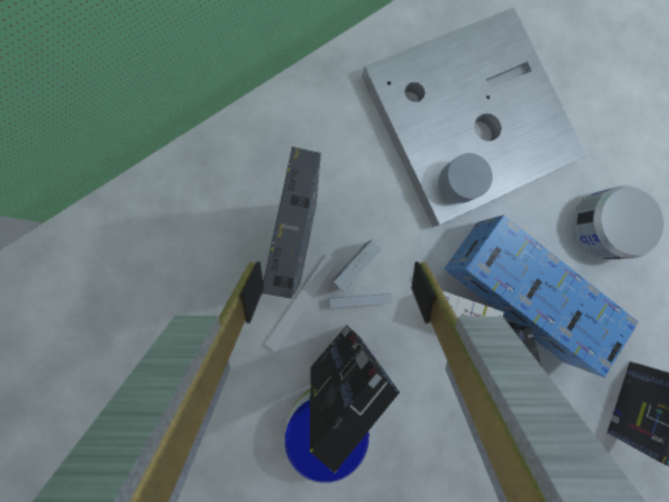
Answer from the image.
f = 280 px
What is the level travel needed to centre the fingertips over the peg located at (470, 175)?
7 in
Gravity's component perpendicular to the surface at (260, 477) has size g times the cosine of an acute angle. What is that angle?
0 degrees
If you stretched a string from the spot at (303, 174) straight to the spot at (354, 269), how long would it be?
6 in
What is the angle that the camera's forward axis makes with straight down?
6 degrees
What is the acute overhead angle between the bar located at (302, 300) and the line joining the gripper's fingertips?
56 degrees
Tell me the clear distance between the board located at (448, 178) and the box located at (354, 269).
3 in
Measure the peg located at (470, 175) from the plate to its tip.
1 in
